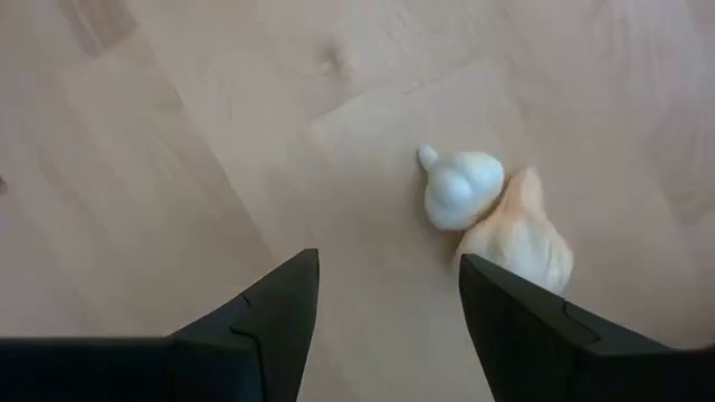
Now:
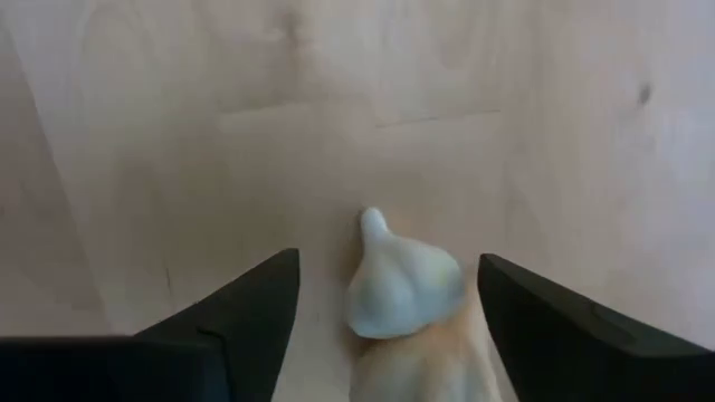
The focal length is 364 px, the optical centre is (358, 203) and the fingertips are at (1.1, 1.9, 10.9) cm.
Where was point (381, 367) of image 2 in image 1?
[468, 243]
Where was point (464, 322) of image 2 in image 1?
[517, 190]
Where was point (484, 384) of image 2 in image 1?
[546, 230]
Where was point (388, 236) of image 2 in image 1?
[439, 159]
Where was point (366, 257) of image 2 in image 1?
[430, 175]
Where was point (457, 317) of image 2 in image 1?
[510, 193]
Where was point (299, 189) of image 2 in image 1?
[372, 150]
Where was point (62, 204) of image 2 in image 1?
[241, 211]
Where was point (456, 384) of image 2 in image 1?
[522, 232]
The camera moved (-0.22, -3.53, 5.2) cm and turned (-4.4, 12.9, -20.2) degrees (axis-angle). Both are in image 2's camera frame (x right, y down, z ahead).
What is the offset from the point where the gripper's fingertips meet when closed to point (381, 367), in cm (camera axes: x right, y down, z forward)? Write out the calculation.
Match in image 1: (468, 243)
Lens distortion: small
With the camera's turn undone = (468, 243) rotated by (4.4, -12.9, 20.2) degrees = (369, 234)
Shift in y = 234 - 367 = -133 px
Pixels from centre = 234 - 203 = 31 px
Depth = (focal length · move down - pixels from centre · move ahead) / shift = (364 · (-3.53) - 31 · 5.2) / (-133) = (-1284.92 - 161.2) / (-133) = -1446.12 / (-133) = 10.9 cm
Right of the camera = (x - centre x) · depth / focal length = (381 - 358) · 10.9 / 364 = 0.7 cm
Down from the camera = (y - centre y) · depth / focal length = (367 - 203) · 10.9 / 364 = 4.9 cm
Offset = (right, down, depth) - fingertips = (0.7, 4.9, 10.9) - (1.1, 1.9, 10.9) = (-0.4, 3.0, 0.0) cm
Is that point where the fingertips would close? no
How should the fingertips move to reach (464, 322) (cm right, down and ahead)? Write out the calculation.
Match in image 1: (517, 190)
Lens distortion: small
With the camera's turn undone = (517, 190) rotated by (4.4, -12.9, 20.2) degrees = (428, 203)
Shift in y = 203 - 322 = -119 px
Pixels from centre = 203 - 203 = 0 px
Depth = (focal length · move down - pixels from centre · move ahead) / shift = (364 · (-3.53) - 0 · 5.2) / (-119) = (-1284.92 - 0) / (-119) = -1284.92 / (-119) = 10.8 cm
Right of the camera = (x - centre x) · depth / focal length = (464 - 358) · 10.8 / 364 = 3.1 cm
Down from the camera = (y - centre y) · depth / focal length = (322 - 203) · 10.8 / 364 = 3.5 cm
Offset = (right, down, depth) - fingertips = (3.1, 3.5, 10.8) - (1.1, 1.9, 10.9) = (2.0, 1.6, -0.1) cm
Is that point where the fingertips would close? maybe
